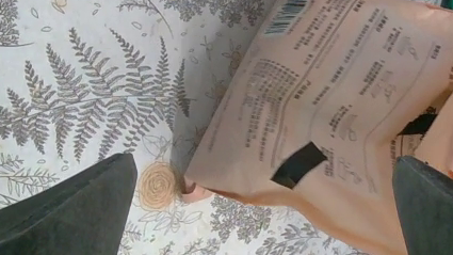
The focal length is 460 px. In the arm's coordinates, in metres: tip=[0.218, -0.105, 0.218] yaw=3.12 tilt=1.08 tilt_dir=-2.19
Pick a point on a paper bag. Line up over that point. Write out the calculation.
Paper bag: at (367, 65)
Going straight down, the gripper lands at: (26, 114)
Offset right in the image: about 0.164 m
Offset up in the image: about 0.034 m
Image right, in the arm's axes = (cos(yaw), sin(yaw)) = (cos(3.12), sin(3.12)) = (-1.000, 0.022)
Image up, in the arm's axes = (-sin(yaw), cos(yaw)) = (-0.022, -1.000)
Move = offset right * image right + offset up * image up = 0.164 * (-1.000, 0.022) + 0.034 * (-0.022, -1.000) = (-0.165, -0.030) m
Goal = tip + move = (0.218, -0.105) + (-0.165, -0.030) = (0.053, -0.135) m
Distance to move = sqrt((-0.165)^2 + (-0.030)^2) = 0.168 m
Lined up before the move (within 0.02 m)? 0.168 >= 0.02, so no
